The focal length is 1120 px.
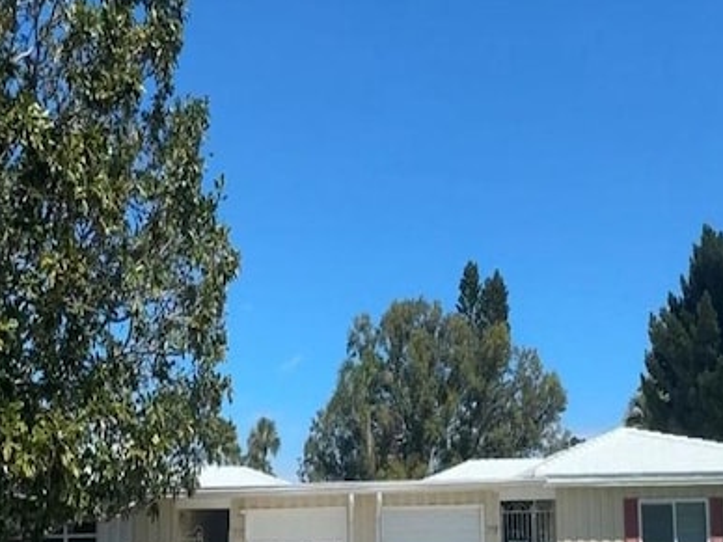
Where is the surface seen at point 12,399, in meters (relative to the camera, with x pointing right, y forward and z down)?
(-3.36, 10.54, 1.23)

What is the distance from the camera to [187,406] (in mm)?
13391

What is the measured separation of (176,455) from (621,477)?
8269 mm

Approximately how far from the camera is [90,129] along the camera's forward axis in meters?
11.3

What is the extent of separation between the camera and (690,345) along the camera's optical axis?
1383 inches

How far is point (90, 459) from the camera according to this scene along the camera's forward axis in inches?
438

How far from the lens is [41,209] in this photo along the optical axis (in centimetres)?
1123

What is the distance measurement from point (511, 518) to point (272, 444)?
38.5 metres

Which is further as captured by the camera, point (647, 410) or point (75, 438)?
point (647, 410)

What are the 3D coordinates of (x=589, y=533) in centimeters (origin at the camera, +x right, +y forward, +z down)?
(388, 1915, 448)

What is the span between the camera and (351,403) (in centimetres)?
4929

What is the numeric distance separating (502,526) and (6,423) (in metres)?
11.7

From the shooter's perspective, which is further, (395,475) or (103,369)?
(395,475)

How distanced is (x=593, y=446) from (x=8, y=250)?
13.0 meters

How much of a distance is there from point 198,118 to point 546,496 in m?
9.88

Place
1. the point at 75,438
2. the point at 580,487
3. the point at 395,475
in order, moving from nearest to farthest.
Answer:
the point at 75,438 → the point at 580,487 → the point at 395,475

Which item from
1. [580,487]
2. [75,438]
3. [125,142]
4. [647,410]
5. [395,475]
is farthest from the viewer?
[395,475]

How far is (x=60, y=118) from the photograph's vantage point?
39.4 ft

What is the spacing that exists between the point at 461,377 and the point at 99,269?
37.7 m

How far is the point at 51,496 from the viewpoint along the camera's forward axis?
1102 centimetres

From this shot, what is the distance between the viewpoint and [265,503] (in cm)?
1982

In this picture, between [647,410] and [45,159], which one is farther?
[647,410]

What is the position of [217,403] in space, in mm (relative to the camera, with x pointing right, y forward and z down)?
(-1862, 14291, 1706)
